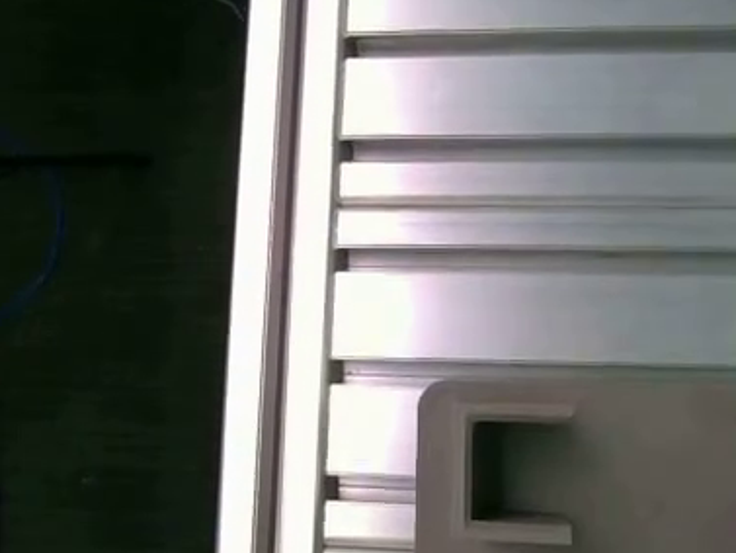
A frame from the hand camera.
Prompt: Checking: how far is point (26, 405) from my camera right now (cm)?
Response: 109 cm or so.

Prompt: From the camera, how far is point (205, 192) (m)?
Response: Depth: 1.12 m.

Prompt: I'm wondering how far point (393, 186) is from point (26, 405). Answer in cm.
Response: My estimate is 97 cm.

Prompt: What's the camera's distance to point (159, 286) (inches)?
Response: Roughly 43 in from the viewpoint.

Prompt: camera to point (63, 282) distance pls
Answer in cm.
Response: It's 112 cm away.

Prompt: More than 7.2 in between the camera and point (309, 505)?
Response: yes

